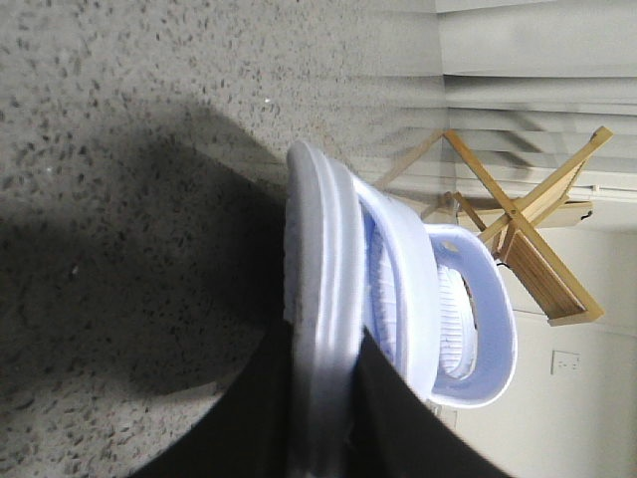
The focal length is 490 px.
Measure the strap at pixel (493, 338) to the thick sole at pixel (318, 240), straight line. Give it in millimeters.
163mm.
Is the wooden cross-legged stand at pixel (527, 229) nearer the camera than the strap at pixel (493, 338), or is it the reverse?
The strap.
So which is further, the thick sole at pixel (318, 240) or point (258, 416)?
The thick sole at pixel (318, 240).
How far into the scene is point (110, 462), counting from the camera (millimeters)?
138mm.
